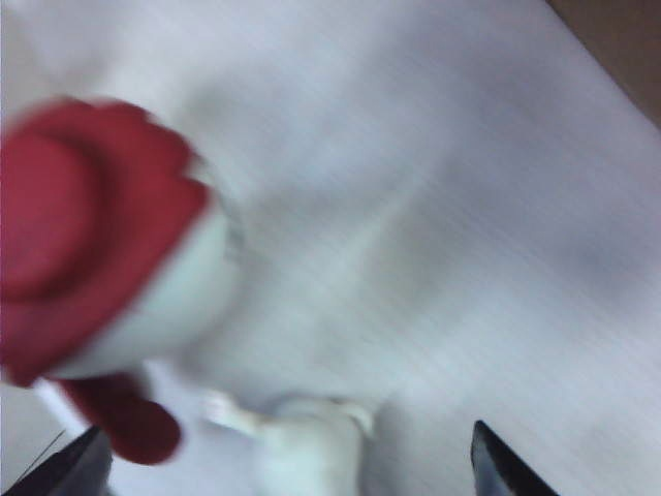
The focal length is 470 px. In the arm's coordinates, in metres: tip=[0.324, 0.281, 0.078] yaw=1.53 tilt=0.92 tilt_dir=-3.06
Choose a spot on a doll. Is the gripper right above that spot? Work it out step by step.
Doll: at (309, 444)
Going straight down, the gripper lands at: (331, 427)
Error right in the image ≈ -0.007 m
Error up in the image ≈ -0.005 m
Image right, in the arm's axes = (cos(yaw), sin(yaw)) = (cos(1.53), sin(1.53)) = (0.041, 0.999)
Image up, in the arm's axes = (-sin(yaw), cos(yaw)) = (-0.999, 0.041)
Move = error right × image right + error up × image up = -0.007 × (0.041, 0.999) + (-0.005) × (-0.999, 0.041) = (0.005, -0.007) m
Goal = tip + move = (0.324, 0.281) + (0.005, -0.007) = (0.329, 0.274) m
Length of the move = √(0.005² + (-0.007)²) = 0.009 m
Lined up (within 0.02 m)? 0.009 < 0.02, so yes
